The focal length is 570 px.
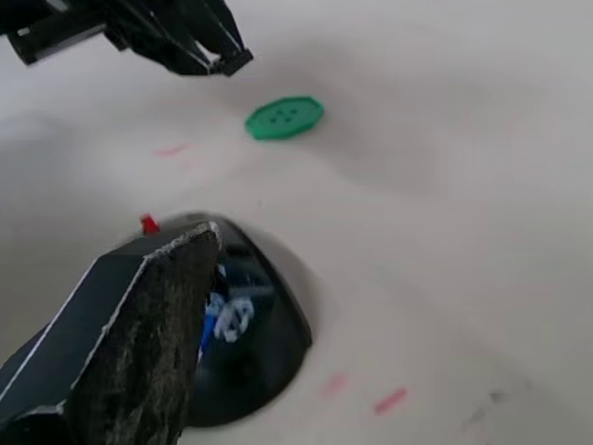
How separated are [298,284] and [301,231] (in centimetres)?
3.5

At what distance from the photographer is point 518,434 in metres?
0.158

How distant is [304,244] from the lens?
10.04 inches

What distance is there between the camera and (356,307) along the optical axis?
0.217m

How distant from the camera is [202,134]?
14.64 inches

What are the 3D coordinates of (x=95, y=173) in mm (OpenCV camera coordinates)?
(-125, -31, 366)

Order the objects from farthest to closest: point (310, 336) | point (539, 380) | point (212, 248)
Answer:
point (310, 336), point (539, 380), point (212, 248)

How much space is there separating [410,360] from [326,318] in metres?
0.039

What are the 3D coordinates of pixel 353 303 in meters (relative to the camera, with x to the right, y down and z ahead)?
(0.022, 0.031, 0.219)

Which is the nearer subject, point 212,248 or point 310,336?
point 212,248

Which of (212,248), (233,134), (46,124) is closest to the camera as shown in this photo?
(212,248)

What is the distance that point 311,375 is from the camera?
0.198m

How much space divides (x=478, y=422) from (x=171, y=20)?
7.24 inches

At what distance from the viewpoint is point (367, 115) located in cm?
33.6

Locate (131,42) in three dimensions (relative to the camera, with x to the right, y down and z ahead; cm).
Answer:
(-7.1, -7.8, 24.9)

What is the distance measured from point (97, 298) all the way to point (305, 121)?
0.282 m

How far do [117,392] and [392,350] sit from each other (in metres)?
0.144

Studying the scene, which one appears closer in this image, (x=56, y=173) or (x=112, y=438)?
(x=112, y=438)

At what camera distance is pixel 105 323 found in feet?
0.216

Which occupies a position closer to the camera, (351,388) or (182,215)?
(351,388)

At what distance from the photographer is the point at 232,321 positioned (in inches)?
7.64

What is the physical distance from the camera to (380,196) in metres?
0.267

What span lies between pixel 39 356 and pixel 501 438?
0.452ft
